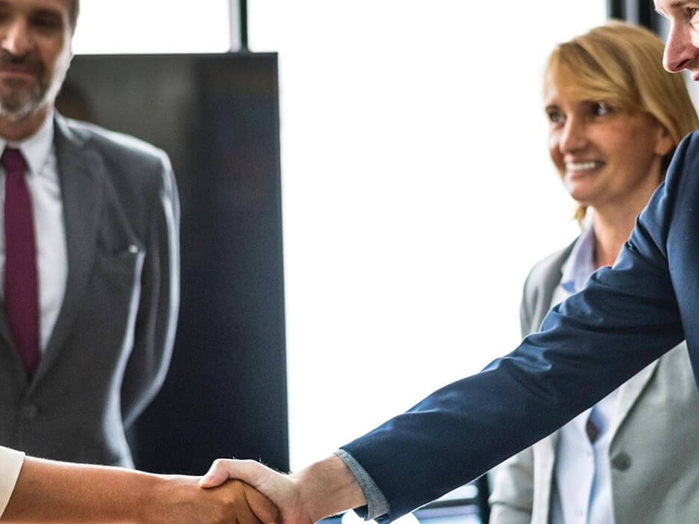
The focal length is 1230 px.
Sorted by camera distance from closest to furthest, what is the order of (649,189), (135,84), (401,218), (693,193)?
(693,193) → (649,189) → (135,84) → (401,218)

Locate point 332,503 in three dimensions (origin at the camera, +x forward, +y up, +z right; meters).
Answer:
(2.14, -0.42, -0.03)

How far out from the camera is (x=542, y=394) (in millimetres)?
2141

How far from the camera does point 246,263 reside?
126 inches

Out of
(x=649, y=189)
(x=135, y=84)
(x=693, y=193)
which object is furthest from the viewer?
(x=135, y=84)

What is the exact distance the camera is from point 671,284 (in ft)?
6.90

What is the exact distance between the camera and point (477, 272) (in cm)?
388

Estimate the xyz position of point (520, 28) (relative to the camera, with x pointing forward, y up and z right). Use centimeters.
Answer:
(397, 75, 55)

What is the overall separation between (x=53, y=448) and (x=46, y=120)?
766 millimetres

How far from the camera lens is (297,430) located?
361 cm

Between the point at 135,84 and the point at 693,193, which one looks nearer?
the point at 693,193

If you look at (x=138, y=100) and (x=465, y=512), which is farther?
(x=465, y=512)

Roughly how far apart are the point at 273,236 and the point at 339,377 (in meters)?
0.66

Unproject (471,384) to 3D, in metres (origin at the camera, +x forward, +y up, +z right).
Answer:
(2.20, -0.22, 0.22)

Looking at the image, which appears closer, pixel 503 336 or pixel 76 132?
pixel 76 132

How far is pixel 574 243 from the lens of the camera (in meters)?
2.60

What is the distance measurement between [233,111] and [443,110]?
0.90m

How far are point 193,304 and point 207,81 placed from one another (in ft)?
1.89

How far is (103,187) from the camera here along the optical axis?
2835 millimetres

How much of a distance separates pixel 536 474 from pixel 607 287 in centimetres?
48

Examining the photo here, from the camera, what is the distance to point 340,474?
2136mm

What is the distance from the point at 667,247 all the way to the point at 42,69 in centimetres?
151

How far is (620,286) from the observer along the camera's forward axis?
2.13m
